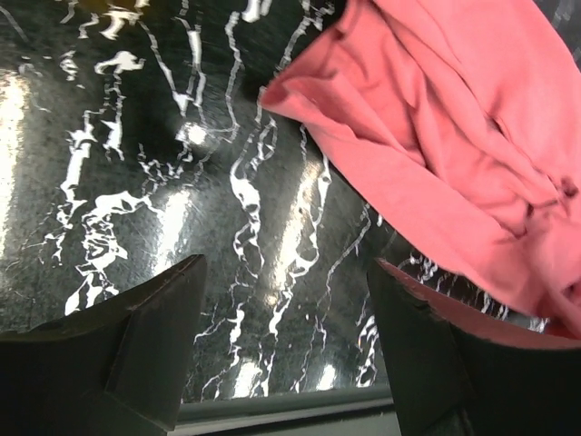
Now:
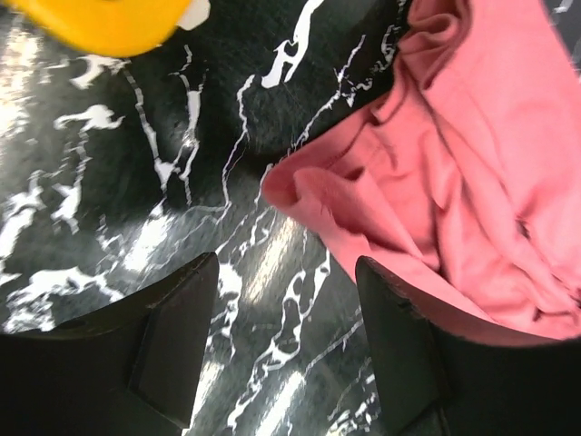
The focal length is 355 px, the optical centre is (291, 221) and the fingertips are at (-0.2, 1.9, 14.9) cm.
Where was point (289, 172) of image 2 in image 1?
[280, 88]
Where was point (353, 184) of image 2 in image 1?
[331, 82]
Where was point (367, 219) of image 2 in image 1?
[349, 115]
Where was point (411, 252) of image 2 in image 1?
[395, 146]
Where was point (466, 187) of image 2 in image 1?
[430, 84]
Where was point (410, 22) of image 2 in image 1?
out of view
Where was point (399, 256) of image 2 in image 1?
[384, 148]
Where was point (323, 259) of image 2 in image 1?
[323, 168]
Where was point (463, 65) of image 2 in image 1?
out of view
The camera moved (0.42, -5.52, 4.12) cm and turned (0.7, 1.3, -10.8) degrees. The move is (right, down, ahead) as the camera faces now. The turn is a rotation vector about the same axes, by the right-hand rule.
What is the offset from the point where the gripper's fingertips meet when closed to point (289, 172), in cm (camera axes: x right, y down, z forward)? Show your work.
Same point in image 1: (280, 88)
Lens distortion: small
Without the rotation = (280, 88) rotated by (-0.7, -1.3, 10.8) degrees = (297, 92)
Shift in y = 92 − 172 = -80 px
Pixels from centre = 92 − 221 = -129 px
Depth = (focal length × move down − pixels from centre × move ahead) ÷ shift = (355 × (-5.52) − (-129) × 4.12) ÷ (-80) = (-1959.6 − (-531.48)) ÷ (-80) = -1428.12 ÷ (-80) = 17.9 cm
Right of the camera = (x − centre x) × depth ÷ focal length = (289 − 291) × 17.9 ÷ 355 = -0.1 cm
Down from the camera = (y − centre y) × depth ÷ focal length = (172 − 221) × 17.9 ÷ 355 = -2.5 cm
From the fingertips = (right, down, depth) − fingertips = (-0.1, -2.5, 17.9) − (-0.2, 1.9, 14.9) = (0.1, -4.4, 3.0) cm
Between the fingers? no
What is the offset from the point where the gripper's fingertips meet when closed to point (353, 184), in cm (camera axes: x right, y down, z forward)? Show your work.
Same point in image 1: (331, 82)
Lens distortion: small
Without the rotation = (331, 82) rotated by (-0.7, -1.3, 10.8) degrees = (347, 96)
Shift in y = 96 − 184 = -88 px
Pixels from centre = 96 − 221 = -125 px
Depth = (focal length × move down − pixels from centre × move ahead) ÷ shift = (355 × (-5.52) − (-125) × 4.12) ÷ (-88) = (-1959.6 − (-515)) ÷ (-88) = -1444.6 ÷ (-88) = 16.4 cm
Right of the camera = (x − centre x) × depth ÷ focal length = (353 − 291) × 16.4 ÷ 355 = 2.9 cm
Down from the camera = (y − centre y) × depth ÷ focal length = (184 − 221) × 16.4 ÷ 355 = -1.7 cm
From the fingertips = (right, down, depth) − fingertips = (2.9, -1.7, 16.4) − (-0.2, 1.9, 14.9) = (3.1, -3.6, 1.5) cm
Between the fingers? no
